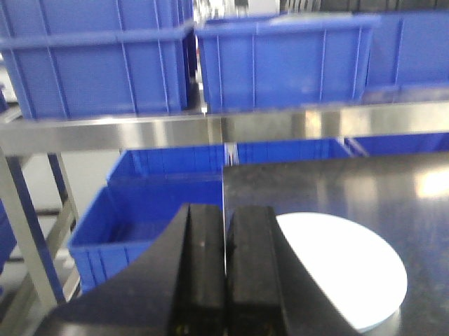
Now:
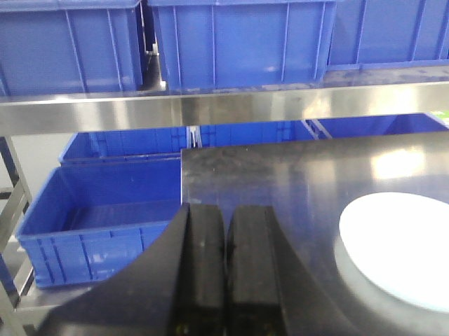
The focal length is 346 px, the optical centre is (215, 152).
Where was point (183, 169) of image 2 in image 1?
[224, 183]
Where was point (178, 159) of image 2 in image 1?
[217, 179]
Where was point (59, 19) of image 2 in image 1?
[115, 51]
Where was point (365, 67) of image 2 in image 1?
[404, 88]
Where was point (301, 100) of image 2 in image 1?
[339, 118]
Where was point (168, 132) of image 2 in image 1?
[207, 155]
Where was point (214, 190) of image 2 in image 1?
[254, 203]
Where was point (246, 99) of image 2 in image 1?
[284, 117]
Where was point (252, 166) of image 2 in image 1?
[292, 182]
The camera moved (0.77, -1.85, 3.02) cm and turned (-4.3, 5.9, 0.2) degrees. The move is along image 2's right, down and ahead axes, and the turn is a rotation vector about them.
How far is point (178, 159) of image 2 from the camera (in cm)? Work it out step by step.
Same point in image 1: (217, 179)
Lens distortion: small
Without the rotation = (217, 179) rotated by (4.3, -5.9, -0.2) degrees = (181, 153)
Disparity in y = 153 - 159 = -6 px, too small to triangulate
Estimated depth ≈ 111.8 cm
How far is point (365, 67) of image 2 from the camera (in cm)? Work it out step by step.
Same point in image 1: (404, 88)
Lens distortion: small
Without the rotation = (404, 88) rotated by (4.3, -5.9, -0.2) degrees = (362, 64)
Disparity in x = 362 - 365 = -3 px, too small to triangulate
Estimated depth ≈ 77.0 cm
